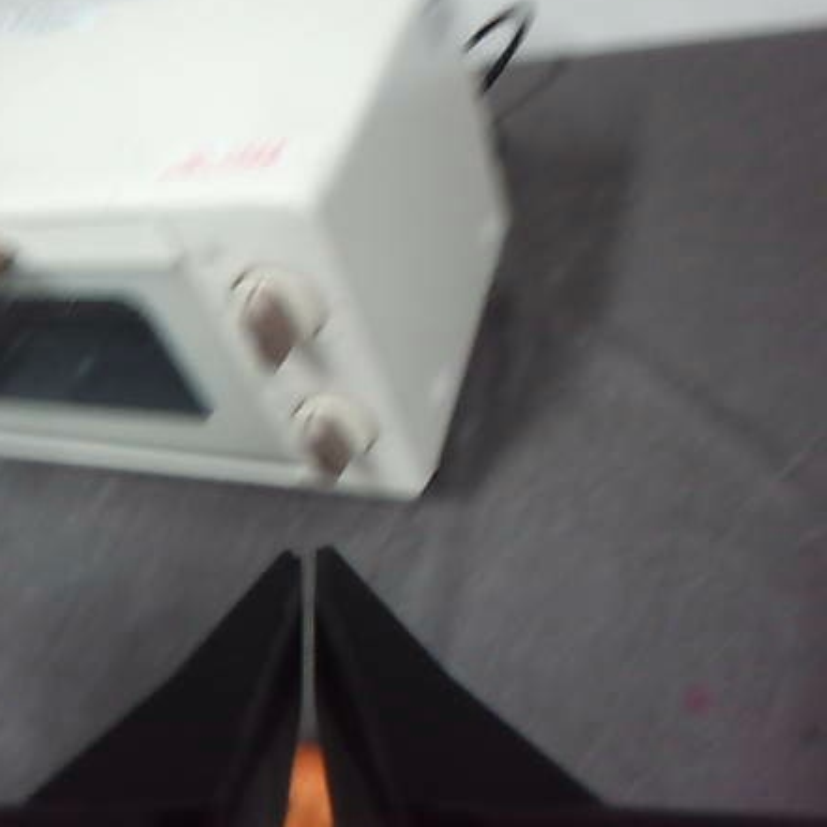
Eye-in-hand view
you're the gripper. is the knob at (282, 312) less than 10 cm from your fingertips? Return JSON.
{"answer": false}
